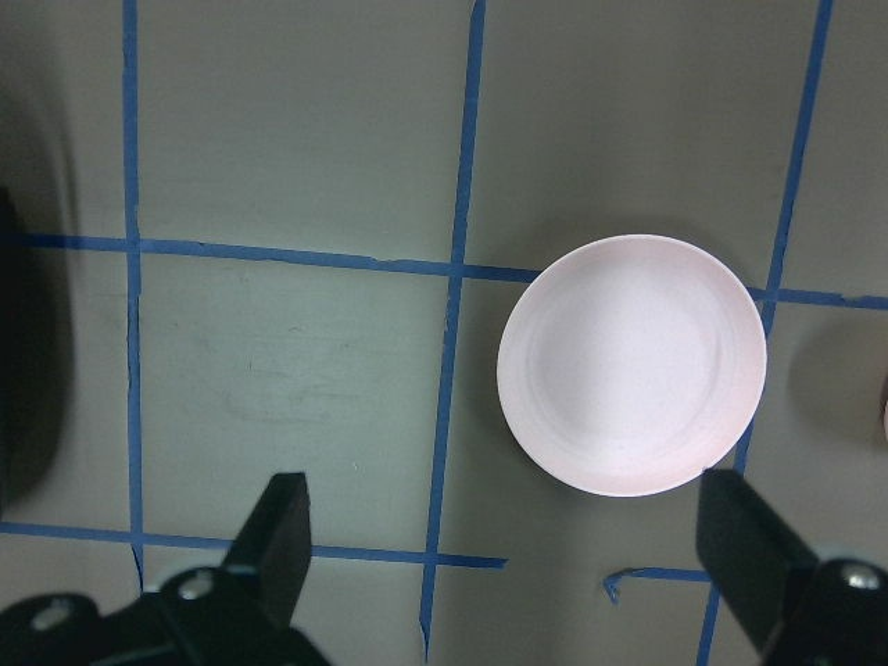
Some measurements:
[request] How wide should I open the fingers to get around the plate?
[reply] 19.4 cm
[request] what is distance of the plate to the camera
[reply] 49.1 cm
